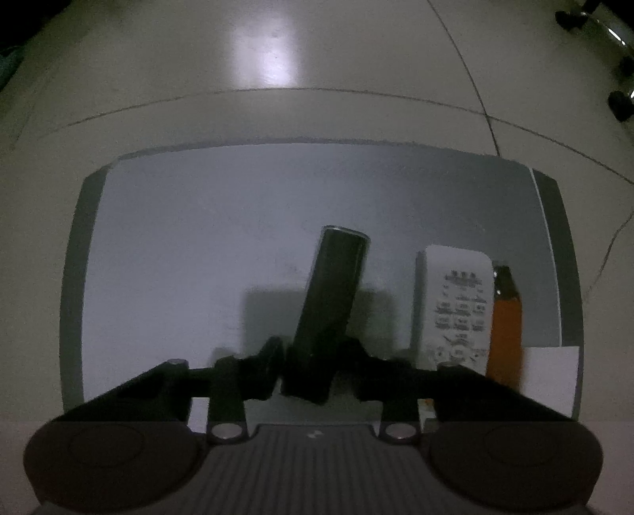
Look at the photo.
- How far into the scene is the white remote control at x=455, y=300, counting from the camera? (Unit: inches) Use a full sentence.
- The white remote control at x=455, y=300 appears at a camera distance of 6.3 inches.
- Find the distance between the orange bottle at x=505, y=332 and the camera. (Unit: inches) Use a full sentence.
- Relative to the camera, the orange bottle at x=505, y=332 sits at a depth of 6.1 inches.
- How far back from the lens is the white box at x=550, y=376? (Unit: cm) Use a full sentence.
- From the lens, the white box at x=550, y=376 is about 14.1 centimetres away.
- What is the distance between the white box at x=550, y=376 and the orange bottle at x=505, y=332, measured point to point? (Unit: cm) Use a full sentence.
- Taking depth into account, the white box at x=550, y=376 and the orange bottle at x=505, y=332 are 5.3 centimetres apart.
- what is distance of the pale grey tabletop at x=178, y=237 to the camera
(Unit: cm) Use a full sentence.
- From the viewpoint of this photo, the pale grey tabletop at x=178, y=237 is 19.2 centimetres away.
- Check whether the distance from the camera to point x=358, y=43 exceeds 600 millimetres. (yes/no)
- No.
